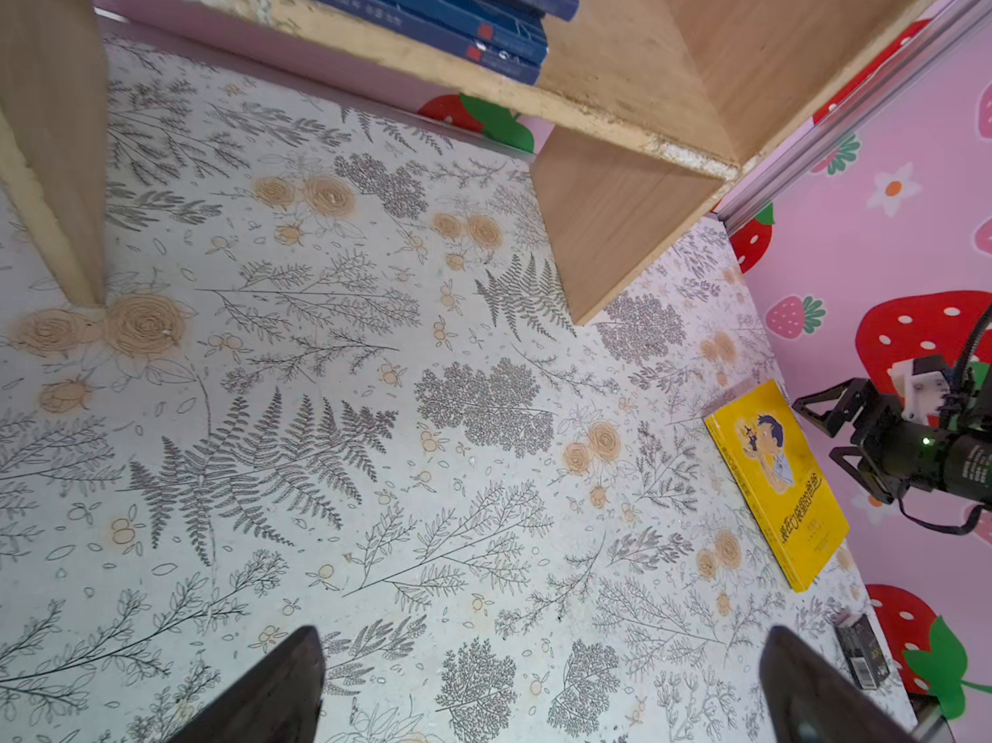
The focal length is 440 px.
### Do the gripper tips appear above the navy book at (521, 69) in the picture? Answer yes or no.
no

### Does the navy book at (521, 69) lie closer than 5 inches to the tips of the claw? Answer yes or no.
no

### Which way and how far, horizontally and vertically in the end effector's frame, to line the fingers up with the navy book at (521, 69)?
0.5 inches left, 4.7 inches up

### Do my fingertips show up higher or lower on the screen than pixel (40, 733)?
higher

